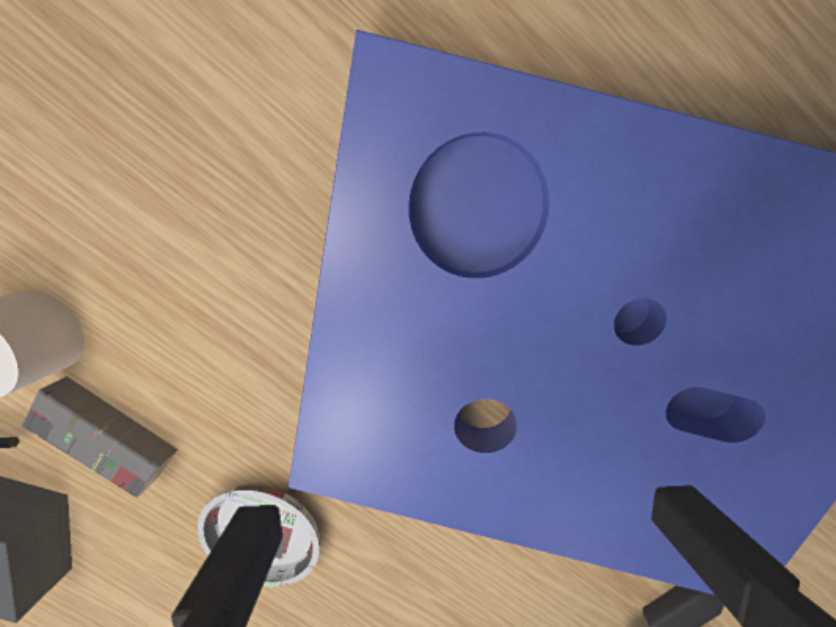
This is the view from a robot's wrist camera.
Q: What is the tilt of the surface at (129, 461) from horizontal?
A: 1°
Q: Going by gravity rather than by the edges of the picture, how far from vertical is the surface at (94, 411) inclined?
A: 0°
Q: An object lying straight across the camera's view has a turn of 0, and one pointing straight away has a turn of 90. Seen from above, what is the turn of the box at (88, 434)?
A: 39°
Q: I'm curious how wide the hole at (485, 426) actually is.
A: 1 in
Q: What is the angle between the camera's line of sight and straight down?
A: 18°
